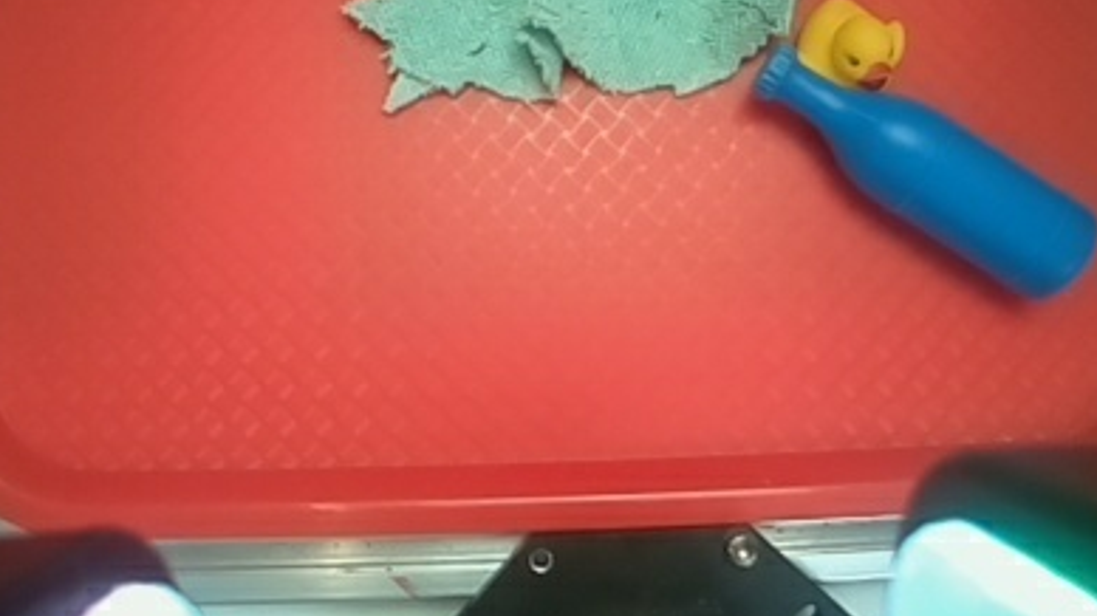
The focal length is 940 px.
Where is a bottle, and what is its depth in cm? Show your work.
Pixel: (942, 179)
Endpoints: (764, 66), (1083, 270)
Span in pixels = sqrt((1083 - 764)^2 + (270 - 66)^2) = 379 px
True span: about 11.5 cm
Depth = focal length * true span / span in pixels = 940 * 11.5 / 379 = 28.5 cm
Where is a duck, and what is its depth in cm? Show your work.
Pixel: (852, 43)
Endpoints: (803, 22), (894, 67)
Span in pixels = sqrt((894 - 803)^2 + (67 - 22)^2) = 102 px
True span: about 3.2 cm
Depth = focal length * true span / span in pixels = 940 * 3.2 / 102 = 29.5 cm
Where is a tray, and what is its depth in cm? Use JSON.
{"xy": [267, 391], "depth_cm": 30.0}
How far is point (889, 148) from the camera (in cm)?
27.9
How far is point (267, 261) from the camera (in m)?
0.303
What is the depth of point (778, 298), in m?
0.300
